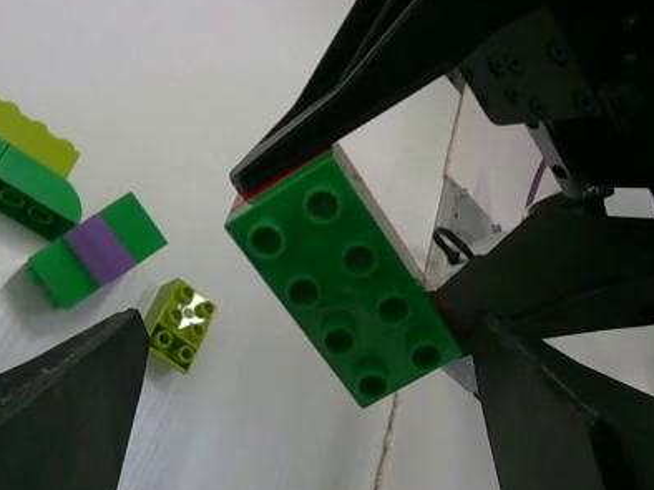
Suppose the purple brick at (105,258) gets flicked horizontally so it leaves the picture as soon as possible. Does it go right or left? left
Suppose the image is mirrored across its vertical midline. Is the purple brick at (105,258) then left or right of centre? right
Would `dist(the purple brick at (105,258)) < dist(the green brick at (307,233))` evaluate to true, with dist measured from the camera? no
Would a depth camera at this viewpoint give the purple brick at (105,258) a greater depth reading than the green brick at (307,233)? yes
